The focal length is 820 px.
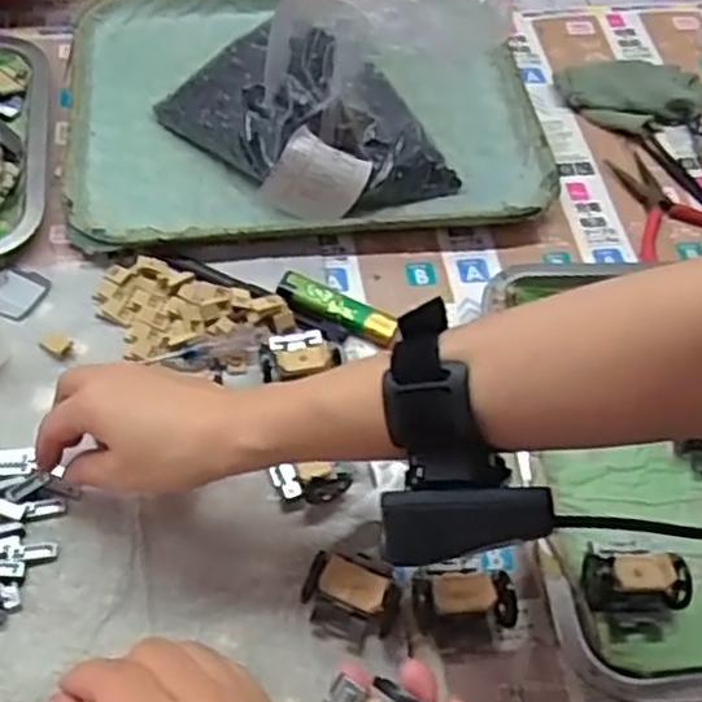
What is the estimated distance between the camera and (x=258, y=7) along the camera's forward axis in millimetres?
693

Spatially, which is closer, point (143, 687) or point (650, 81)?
point (143, 687)

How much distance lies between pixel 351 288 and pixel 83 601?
0.833 ft

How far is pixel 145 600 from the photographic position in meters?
0.42

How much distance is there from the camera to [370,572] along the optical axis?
424 mm

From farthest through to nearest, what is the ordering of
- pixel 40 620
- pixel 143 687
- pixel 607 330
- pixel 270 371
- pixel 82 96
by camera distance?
pixel 82 96
pixel 270 371
pixel 40 620
pixel 143 687
pixel 607 330

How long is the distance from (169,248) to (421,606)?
10.92 inches

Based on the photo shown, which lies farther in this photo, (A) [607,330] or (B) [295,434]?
(B) [295,434]

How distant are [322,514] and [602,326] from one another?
20.9 cm

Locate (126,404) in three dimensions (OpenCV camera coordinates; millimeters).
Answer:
(-107, 25, 384)

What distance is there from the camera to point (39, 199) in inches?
21.17

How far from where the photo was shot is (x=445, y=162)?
589 mm

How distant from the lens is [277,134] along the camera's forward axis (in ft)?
1.81

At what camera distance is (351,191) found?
0.55 meters

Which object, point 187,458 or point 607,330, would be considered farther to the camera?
point 187,458

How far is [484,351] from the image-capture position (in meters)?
0.33

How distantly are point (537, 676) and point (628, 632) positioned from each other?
0.174ft

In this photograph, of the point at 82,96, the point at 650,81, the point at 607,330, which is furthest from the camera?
the point at 650,81

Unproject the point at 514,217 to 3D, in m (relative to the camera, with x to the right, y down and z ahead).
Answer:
(0.112, -0.093, 0.574)

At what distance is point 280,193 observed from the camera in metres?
0.54

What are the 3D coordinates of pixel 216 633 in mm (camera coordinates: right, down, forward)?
(-69, 142, 419)

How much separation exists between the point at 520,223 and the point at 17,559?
388 mm

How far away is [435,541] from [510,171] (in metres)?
0.35
